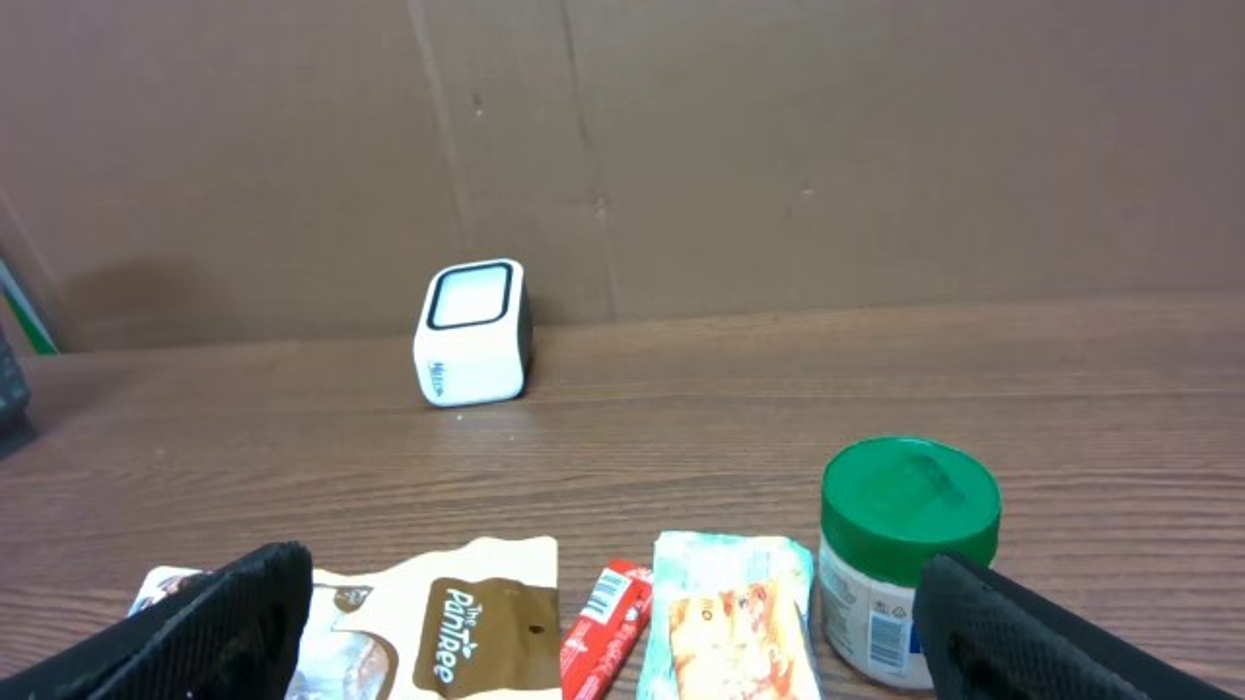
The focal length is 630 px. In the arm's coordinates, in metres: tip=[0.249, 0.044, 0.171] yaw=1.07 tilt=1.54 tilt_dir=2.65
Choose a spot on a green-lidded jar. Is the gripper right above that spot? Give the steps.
Green-lidded jar: pixel (909, 492)
Going straight down, the gripper lands: below the picture
Gap right in the picture ~ 0.100 m
Gap up in the picture ~ 0.128 m
Picture right, in the arm's axes = (cos(yaw), sin(yaw)) = (cos(1.07), sin(1.07)) = (0.480, 0.877)
Picture up, in the arm's axes = (-sin(yaw), cos(yaw)) = (-0.877, 0.480)
Move = gap right * picture right + gap up * picture up = 0.100 * (0.480, 0.877) + 0.128 * (-0.877, 0.480) = (-0.064, 0.149) m
Target = tip + move = (0.249, 0.044) + (-0.064, 0.149) = (0.185, 0.193) m
Length of the move = sqrt((-0.064)**2 + 0.149**2) = 0.162 m
Lined up (within 0.02 m)? 0.162 >= 0.02, so no
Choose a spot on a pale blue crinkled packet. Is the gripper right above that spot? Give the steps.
Pale blue crinkled packet: pixel (703, 562)
Going straight down, the gripper lands: below the picture
Gap right in the picture ~ 0.017 m
Gap up in the picture ~ 0.160 m
Picture right, in the arm's axes = (cos(yaw), sin(yaw)) = (cos(1.07), sin(1.07)) = (0.480, 0.877)
Picture up, in the arm's axes = (-sin(yaw), cos(yaw)) = (-0.877, 0.480)
Move = gap right * picture right + gap up * picture up = 0.017 * (0.480, 0.877) + 0.160 * (-0.877, 0.480) = (-0.132, 0.092) m
Target = tip + move = (0.249, 0.044) + (-0.132, 0.092) = (0.117, 0.136) m
Length of the move = sqrt((-0.132)**2 + 0.092**2) = 0.161 m
Lined up (within 0.02 m)? 0.161 >= 0.02, so no
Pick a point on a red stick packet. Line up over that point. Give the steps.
Red stick packet: pixel (611, 621)
Going straight down, the gripper lands: below the picture
Gap right in the picture ~ -0.030 m
Gap up in the picture ~ 0.145 m
Picture right, in the arm's axes = (cos(yaw), sin(yaw)) = (cos(1.07), sin(1.07)) = (0.480, 0.877)
Picture up, in the arm's axes = (-sin(yaw), cos(yaw)) = (-0.877, 0.480)
Move = gap right * picture right + gap up * picture up = -0.030 * (0.480, 0.877) + 0.145 * (-0.877, 0.480) = (-0.142, 0.043) m
Target = tip + move = (0.249, 0.044) + (-0.142, 0.043) = (0.107, 0.087) m
Length of the move = sqrt((-0.142)**2 + 0.043**2) = 0.148 m
Lined up before moving (within 0.02 m)? 0.148 >= 0.02, so no
